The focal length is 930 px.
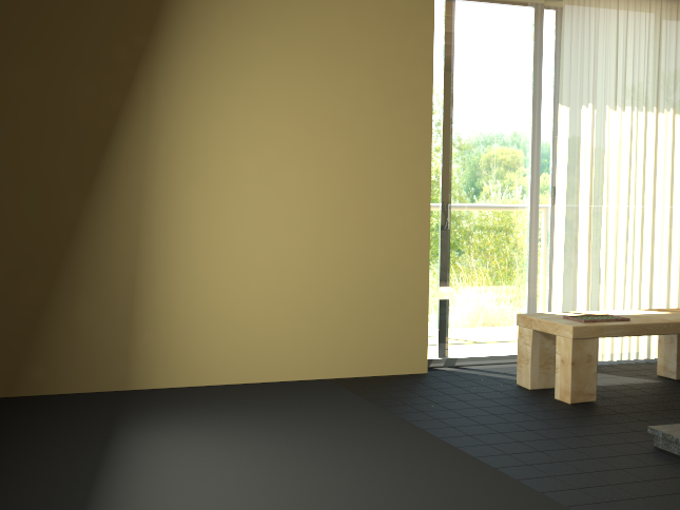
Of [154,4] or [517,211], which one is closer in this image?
[154,4]

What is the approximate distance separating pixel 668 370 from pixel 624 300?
24.1 inches

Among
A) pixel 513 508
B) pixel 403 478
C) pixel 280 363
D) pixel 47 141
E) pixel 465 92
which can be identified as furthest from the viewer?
pixel 465 92

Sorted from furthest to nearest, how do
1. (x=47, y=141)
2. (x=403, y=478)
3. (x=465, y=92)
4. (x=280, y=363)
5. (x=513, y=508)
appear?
(x=465, y=92), (x=280, y=363), (x=47, y=141), (x=403, y=478), (x=513, y=508)

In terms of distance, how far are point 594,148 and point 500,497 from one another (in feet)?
10.3

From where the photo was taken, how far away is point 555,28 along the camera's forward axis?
5982 millimetres

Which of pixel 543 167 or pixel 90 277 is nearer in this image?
pixel 90 277

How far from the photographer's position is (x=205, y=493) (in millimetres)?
3282

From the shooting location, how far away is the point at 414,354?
18.2 ft

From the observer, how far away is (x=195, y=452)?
379 centimetres

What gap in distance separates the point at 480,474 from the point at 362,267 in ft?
6.54

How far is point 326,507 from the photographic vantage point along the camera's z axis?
3175 millimetres

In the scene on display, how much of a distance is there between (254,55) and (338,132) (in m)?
0.64

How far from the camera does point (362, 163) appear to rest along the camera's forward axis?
17.5ft

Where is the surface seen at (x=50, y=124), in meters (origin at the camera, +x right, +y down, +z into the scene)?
(-1.47, -0.66, 4.69)

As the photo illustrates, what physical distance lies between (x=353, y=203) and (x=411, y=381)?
3.48 ft

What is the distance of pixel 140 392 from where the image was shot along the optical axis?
4889mm

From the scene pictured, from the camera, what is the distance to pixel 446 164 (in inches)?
226

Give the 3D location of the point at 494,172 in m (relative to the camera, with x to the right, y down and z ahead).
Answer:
(0.97, -0.52, 5.86)

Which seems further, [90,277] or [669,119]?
[669,119]

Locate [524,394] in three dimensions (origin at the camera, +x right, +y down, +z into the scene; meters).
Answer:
(0.98, 0.74, 5.04)

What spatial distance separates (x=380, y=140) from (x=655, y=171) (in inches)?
75.5

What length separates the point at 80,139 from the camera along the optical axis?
4750mm
